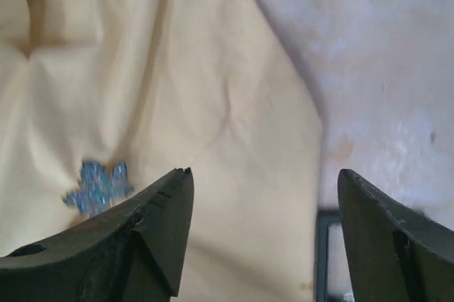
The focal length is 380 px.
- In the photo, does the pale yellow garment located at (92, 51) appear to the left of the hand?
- yes
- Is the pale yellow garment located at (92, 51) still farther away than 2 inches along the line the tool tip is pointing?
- yes
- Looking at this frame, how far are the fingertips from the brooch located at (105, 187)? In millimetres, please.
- 136 millimetres
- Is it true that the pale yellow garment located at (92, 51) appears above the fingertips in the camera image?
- yes
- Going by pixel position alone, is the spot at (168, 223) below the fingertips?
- yes
